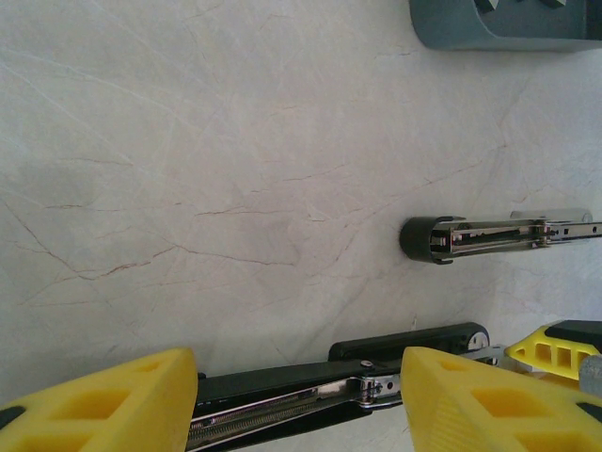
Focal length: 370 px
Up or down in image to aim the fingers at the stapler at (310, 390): Down.
